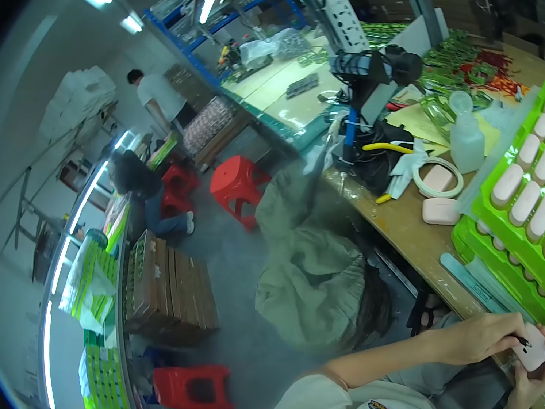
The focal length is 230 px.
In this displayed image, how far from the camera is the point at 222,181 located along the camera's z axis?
1502 mm

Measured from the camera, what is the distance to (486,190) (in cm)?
16.9

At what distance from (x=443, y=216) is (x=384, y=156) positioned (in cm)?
14.6

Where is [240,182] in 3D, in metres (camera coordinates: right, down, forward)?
(-0.211, -0.141, 1.467)

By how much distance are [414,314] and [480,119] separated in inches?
26.27

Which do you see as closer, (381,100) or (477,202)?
(477,202)

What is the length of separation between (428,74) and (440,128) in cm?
21.3

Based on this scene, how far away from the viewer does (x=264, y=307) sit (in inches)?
32.61

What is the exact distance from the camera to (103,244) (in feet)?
4.768

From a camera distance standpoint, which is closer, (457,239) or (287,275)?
(457,239)

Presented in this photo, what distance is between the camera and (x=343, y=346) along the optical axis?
0.665m

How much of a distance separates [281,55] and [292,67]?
16.4 cm

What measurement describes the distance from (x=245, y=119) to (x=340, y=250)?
135.9 centimetres

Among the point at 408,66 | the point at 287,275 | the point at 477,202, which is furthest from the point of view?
the point at 287,275

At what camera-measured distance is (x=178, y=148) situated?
12.700 feet

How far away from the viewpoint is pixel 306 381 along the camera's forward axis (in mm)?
232

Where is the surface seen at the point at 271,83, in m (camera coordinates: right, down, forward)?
(-0.022, -0.644, 1.079)

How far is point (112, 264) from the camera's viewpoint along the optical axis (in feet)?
4.543

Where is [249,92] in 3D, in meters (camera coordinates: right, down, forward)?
(-0.147, -0.638, 1.178)

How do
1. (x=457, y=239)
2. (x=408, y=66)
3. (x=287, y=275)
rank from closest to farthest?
(x=457, y=239)
(x=408, y=66)
(x=287, y=275)

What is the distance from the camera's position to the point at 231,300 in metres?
1.553

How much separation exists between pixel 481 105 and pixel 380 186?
1.090 feet
